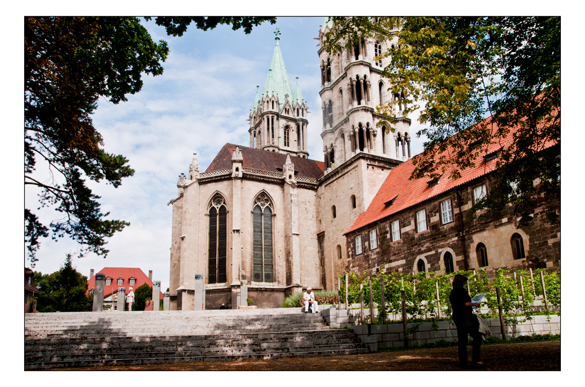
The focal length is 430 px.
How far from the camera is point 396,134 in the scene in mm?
33250

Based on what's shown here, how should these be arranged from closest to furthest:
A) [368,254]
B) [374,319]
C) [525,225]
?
[525,225], [374,319], [368,254]

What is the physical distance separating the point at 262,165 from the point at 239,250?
844 cm

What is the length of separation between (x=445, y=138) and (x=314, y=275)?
2399cm

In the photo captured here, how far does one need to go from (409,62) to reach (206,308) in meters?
25.0

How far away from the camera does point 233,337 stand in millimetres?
11219

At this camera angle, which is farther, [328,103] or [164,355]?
[328,103]

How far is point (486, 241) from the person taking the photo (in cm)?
1759

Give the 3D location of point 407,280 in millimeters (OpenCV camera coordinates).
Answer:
(3551, 2663, 13383)

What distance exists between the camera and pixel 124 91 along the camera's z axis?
9844 mm

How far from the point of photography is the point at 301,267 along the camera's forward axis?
32.6 m

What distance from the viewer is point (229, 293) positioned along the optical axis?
3025cm

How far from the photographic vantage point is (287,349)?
10.7 metres

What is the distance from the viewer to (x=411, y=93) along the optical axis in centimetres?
928

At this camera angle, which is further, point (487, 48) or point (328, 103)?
point (328, 103)

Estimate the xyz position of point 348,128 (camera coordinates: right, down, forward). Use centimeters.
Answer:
(434, -507, 3372)

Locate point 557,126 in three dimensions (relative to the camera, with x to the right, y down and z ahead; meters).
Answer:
(5.25, -1.31, 8.59)

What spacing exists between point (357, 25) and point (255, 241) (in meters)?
24.9

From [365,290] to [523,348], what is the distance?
4.61 metres

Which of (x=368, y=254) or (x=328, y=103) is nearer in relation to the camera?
(x=368, y=254)

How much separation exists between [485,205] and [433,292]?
349 centimetres

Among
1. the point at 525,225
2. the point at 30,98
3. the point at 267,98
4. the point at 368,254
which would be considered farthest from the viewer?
the point at 267,98

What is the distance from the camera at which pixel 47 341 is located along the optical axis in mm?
10992
